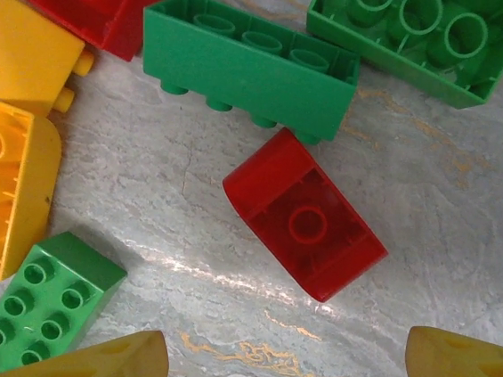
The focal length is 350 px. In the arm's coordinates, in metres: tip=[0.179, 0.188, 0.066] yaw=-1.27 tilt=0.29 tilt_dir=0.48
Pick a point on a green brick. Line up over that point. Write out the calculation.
Green brick: pixel (251, 62)
Going straight down, the gripper lands at: (293, 277)
Gap right in the picture ≈ -0.010 m
Gap up in the picture ≈ 0.077 m
Picture right, in the arm's axes = (cos(yaw), sin(yaw)) = (cos(-1.27), sin(-1.27)) = (0.296, -0.955)
Picture up, in the arm's axes = (-sin(yaw), cos(yaw)) = (0.955, 0.296)
Move = gap right * picture right + gap up * picture up = -0.010 * (0.296, -0.955) + 0.077 * (0.955, 0.296) = (0.071, 0.032) m
Goal = tip + move = (0.179, 0.188) + (0.071, 0.032) = (0.250, 0.220) m
Distance to move = sqrt(0.071^2 + 0.032^2) = 0.078 m
Lined up before the move (within 0.02 m)? 0.078 >= 0.02, so no
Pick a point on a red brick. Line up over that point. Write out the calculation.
Red brick: pixel (304, 227)
Going straight down, the gripper lands at: (293, 277)
Gap right in the picture ≈ 0.006 m
Gap up in the picture ≈ 0.025 m
Picture right, in the arm's axes = (cos(yaw), sin(yaw)) = (cos(-1.27), sin(-1.27)) = (0.296, -0.955)
Picture up, in the arm's axes = (-sin(yaw), cos(yaw)) = (0.955, 0.296)
Move = gap right * picture right + gap up * picture up = 0.006 * (0.296, -0.955) + 0.025 * (0.955, 0.296) = (0.026, 0.002) m
Goal = tip + move = (0.179, 0.188) + (0.026, 0.002) = (0.205, 0.190) m
Distance to move = sqrt(0.026^2 + 0.002^2) = 0.026 m
Lined up before the move (within 0.02 m)? 0.026 >= 0.02, so no
